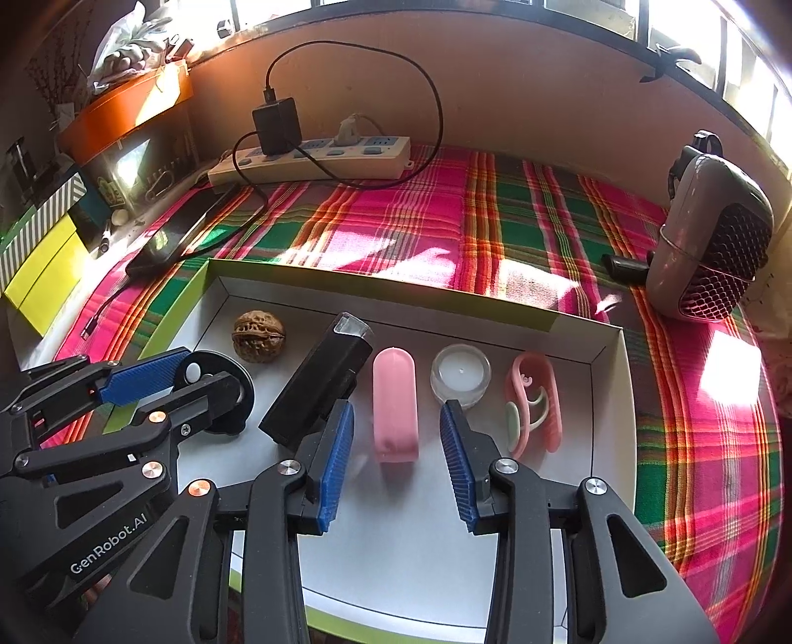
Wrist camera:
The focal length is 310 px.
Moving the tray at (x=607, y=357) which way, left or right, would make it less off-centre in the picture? left
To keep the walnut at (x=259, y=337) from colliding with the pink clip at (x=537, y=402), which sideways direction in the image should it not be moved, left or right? right
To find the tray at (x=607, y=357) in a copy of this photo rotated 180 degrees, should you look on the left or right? left
